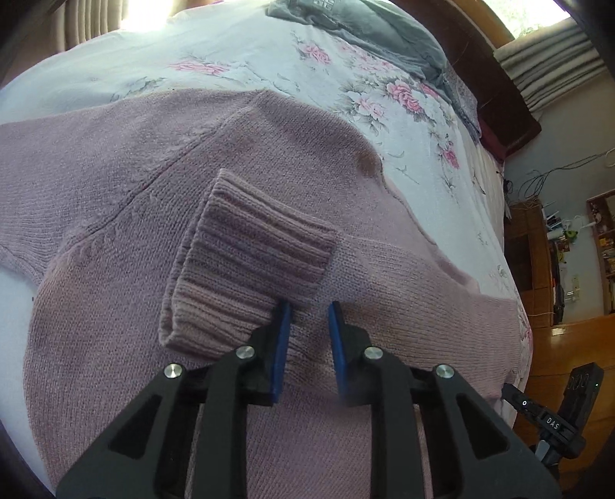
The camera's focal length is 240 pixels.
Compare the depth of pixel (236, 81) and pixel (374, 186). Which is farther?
pixel (236, 81)
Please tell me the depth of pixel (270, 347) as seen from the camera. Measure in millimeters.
81
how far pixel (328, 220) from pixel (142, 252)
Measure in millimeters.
101
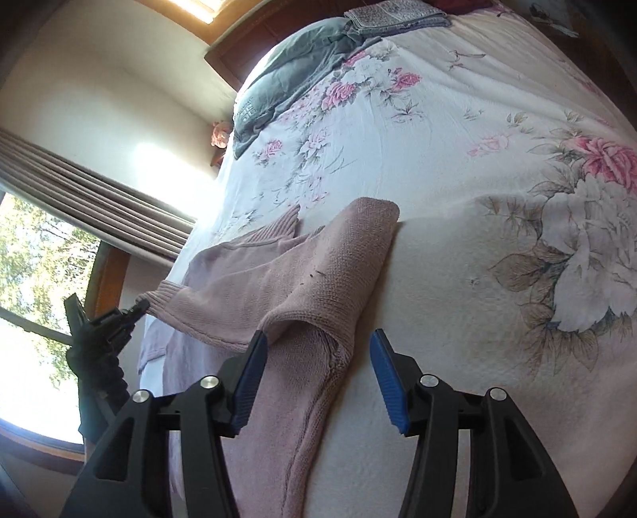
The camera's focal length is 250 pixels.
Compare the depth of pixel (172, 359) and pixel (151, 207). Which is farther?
pixel (151, 207)
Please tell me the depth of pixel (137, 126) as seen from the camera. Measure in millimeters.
1131
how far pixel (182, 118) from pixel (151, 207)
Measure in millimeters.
940
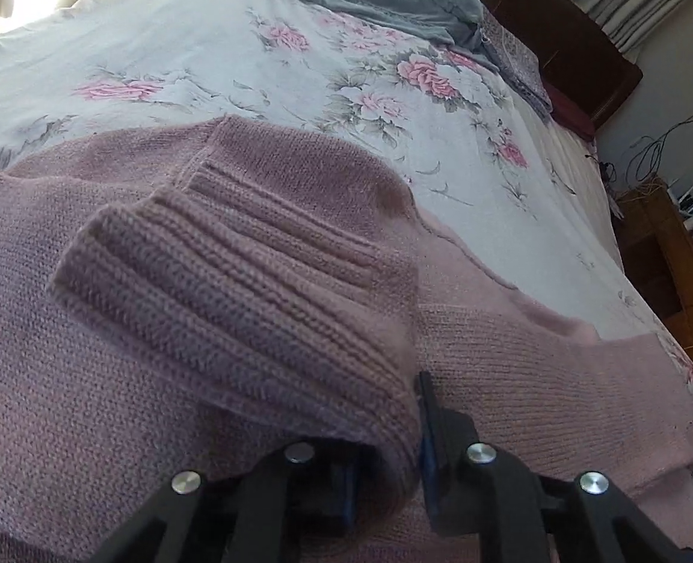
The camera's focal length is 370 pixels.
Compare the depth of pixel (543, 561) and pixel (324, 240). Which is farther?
pixel (324, 240)
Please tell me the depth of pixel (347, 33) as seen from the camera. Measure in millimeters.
666
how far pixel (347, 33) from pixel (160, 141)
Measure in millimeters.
706
